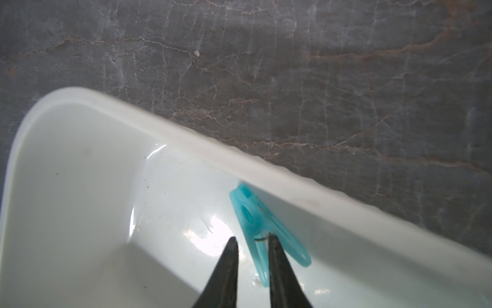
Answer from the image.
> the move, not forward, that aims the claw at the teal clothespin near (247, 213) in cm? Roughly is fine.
left: 0 centimeters, up: 1 centimeter
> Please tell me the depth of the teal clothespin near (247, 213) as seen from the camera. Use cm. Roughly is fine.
10 centimeters
